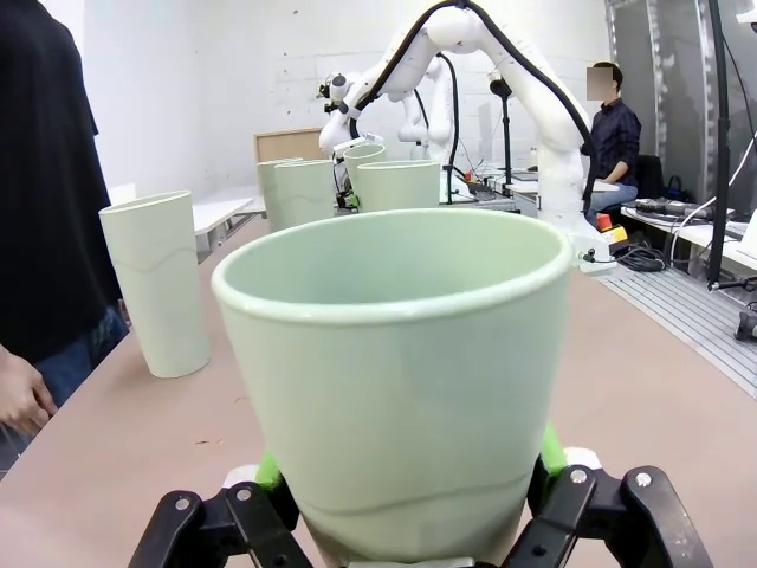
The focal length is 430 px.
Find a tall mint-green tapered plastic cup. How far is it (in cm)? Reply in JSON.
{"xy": [395, 346], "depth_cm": 6.4}
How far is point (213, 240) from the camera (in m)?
1.15
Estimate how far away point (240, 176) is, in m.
3.38
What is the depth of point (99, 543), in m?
0.18
